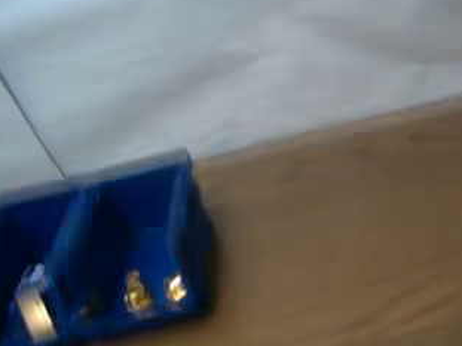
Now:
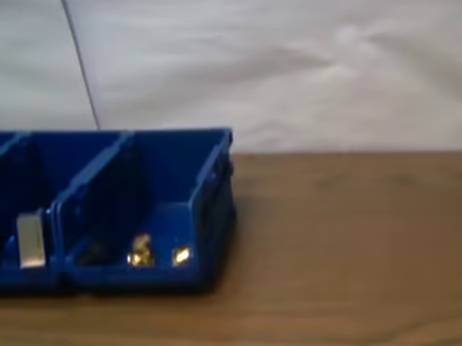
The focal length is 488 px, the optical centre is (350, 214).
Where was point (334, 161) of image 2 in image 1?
[292, 147]
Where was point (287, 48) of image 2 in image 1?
[219, 52]
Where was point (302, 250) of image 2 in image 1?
[281, 250]
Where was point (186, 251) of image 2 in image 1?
[177, 279]
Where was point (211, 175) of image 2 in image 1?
[181, 209]
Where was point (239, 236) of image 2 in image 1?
[221, 249]
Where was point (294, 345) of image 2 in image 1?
[294, 345]
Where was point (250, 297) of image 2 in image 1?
[245, 308]
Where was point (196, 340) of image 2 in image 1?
out of view
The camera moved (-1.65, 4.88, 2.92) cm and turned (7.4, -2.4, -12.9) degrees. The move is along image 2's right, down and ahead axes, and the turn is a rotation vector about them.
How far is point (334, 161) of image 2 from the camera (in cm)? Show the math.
Match in image 1: (292, 147)
Lens distortion: small
Without the rotation = (292, 147) rotated by (-7.4, 2.4, 12.9) degrees = (322, 201)
Parallax in y = 201 - 161 = 40 px
Pixels from centre = 201 - 214 = -13 px
Depth = (focal length · move down - pixels from centre · move ahead) / parallax = (488 · 4.88 - (-13) · 2.92) / 40 = (2381.44 - (-37.96)) / 40 = 2419.4 / 40 = 60.5 cm
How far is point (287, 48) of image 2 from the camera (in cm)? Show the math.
Match in image 1: (219, 52)
Lens distortion: small
Without the rotation = (219, 52) rotated by (-7.4, 2.4, 12.9) degrees = (276, 99)
Parallax in y = 99 - 48 = 51 px
Pixels from centre = 99 - 214 = -115 px
Depth = (focal length · move down - pixels from centre · move ahead) / parallax = (488 · 4.88 - (-115) · 2.92) / 51 = (2381.44 - (-335.8)) / 51 = 2717.24 / 51 = 53.3 cm
